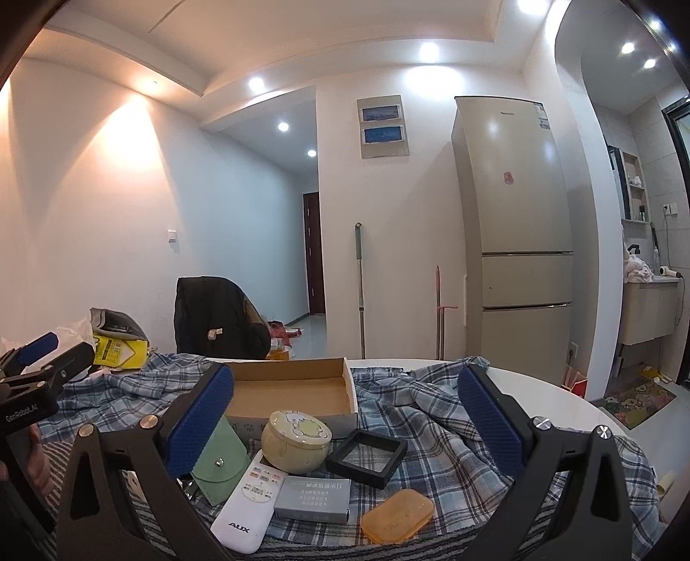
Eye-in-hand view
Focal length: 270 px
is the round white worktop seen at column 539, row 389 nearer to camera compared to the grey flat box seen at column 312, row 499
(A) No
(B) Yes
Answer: (A)
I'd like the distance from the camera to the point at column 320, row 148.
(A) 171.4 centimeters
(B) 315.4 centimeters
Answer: (A)
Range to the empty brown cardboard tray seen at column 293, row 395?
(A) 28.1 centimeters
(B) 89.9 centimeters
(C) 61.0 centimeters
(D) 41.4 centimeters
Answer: (D)
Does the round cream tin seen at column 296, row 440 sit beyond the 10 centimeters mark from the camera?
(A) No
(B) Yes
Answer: (B)
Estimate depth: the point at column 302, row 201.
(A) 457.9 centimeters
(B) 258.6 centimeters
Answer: (A)
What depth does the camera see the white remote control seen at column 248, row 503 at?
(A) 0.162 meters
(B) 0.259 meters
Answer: (A)
